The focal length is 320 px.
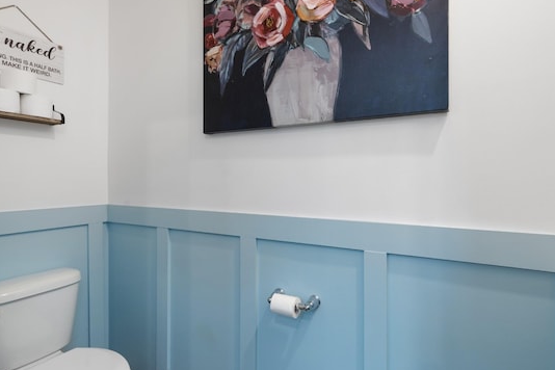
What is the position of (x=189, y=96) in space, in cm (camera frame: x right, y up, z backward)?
(-39, 39, -140)

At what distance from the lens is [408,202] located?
3.20 ft

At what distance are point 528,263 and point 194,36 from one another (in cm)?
143

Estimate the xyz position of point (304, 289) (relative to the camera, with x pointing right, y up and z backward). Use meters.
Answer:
(0.10, -0.38, -1.15)

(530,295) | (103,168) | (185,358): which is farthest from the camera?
(103,168)

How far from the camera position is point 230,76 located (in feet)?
4.13

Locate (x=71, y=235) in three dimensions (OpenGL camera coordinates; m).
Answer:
(-1.00, -0.25, -1.54)

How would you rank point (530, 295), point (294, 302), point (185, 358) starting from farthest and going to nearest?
point (185, 358), point (294, 302), point (530, 295)

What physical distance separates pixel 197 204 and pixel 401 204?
83cm

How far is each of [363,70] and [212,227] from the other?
0.83 meters

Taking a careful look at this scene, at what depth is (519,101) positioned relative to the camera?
0.84m

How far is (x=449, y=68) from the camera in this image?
3.01 feet

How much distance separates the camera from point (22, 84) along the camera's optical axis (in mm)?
1290

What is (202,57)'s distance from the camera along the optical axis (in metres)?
1.36

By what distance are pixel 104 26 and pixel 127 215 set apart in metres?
0.99

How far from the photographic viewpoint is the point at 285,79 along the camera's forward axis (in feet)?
3.76

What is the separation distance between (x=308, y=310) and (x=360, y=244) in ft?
0.97

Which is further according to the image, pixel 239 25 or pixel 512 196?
pixel 239 25

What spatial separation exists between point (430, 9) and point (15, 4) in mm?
1621

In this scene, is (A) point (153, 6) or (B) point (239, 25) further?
(A) point (153, 6)

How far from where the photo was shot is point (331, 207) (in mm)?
1092

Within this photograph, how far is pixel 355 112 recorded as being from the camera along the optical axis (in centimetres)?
102
